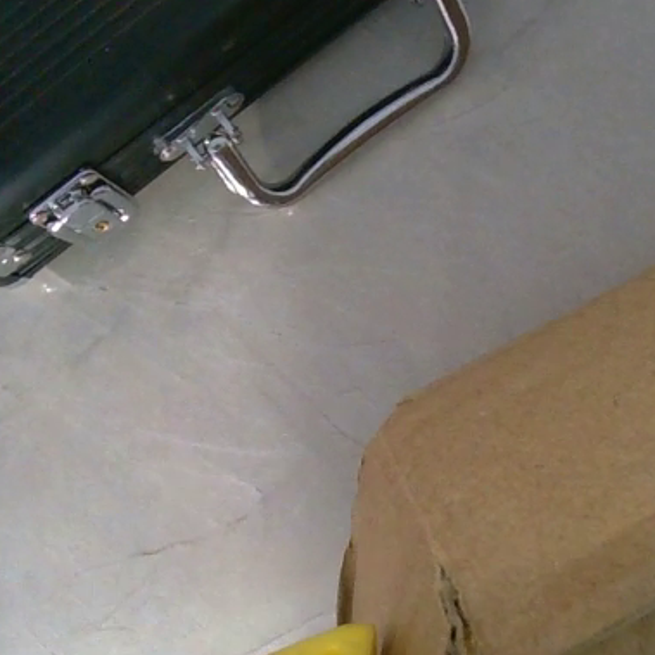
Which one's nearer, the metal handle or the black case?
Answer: the black case
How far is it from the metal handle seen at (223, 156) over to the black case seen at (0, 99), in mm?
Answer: around 68 mm
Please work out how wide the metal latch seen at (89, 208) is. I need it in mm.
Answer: around 27 mm
